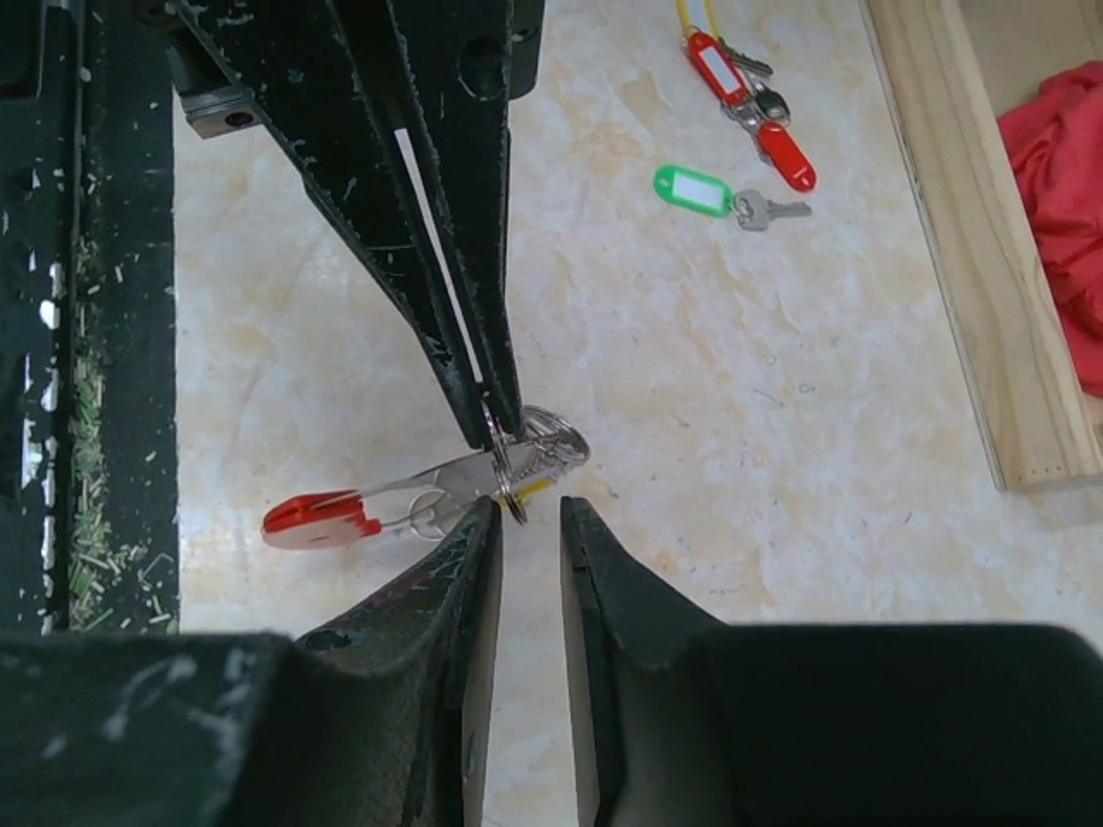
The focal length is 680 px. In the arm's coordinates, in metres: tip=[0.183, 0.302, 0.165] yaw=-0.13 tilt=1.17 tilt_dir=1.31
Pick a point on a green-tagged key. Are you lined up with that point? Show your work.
Green-tagged key: at (695, 190)
Going straight down, the gripper lands at: (426, 559)
Offset right in the image ≈ 0.137 m
Offset up in the image ≈ 0.205 m
Image right, in the arm's axes = (cos(yaw), sin(yaw)) = (cos(-0.13), sin(-0.13)) = (0.992, -0.130)
Image up, in the arm's axes = (-sin(yaw), cos(yaw)) = (0.130, 0.992)
Move = offset right * image right + offset up * image up = 0.137 * (0.992, -0.130) + 0.205 * (0.130, 0.992) = (0.163, 0.186) m
Goal = tip + move = (0.183, 0.302) + (0.163, 0.186) = (0.346, 0.488) m
Distance to move = sqrt(0.163^2 + 0.186^2) = 0.247 m
Lined up (within 0.02 m)? 0.247 >= 0.02, so no
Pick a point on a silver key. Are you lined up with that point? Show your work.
Silver key: at (755, 211)
Going straight down, the gripper lands at: (426, 559)
Offset right in the image ≈ 0.175 m
Offset up in the image ≈ 0.200 m
Image right, in the arm's axes = (cos(yaw), sin(yaw)) = (cos(-0.13), sin(-0.13)) = (0.992, -0.130)
Image up, in the arm's axes = (-sin(yaw), cos(yaw)) = (0.130, 0.992)
Move = offset right * image right + offset up * image up = 0.175 * (0.992, -0.130) + 0.200 * (0.130, 0.992) = (0.200, 0.176) m
Goal = tip + move = (0.183, 0.302) + (0.200, 0.176) = (0.383, 0.478) m
Distance to move = sqrt(0.200^2 + 0.176^2) = 0.266 m
Lined up (within 0.02 m)? 0.266 >= 0.02, so no
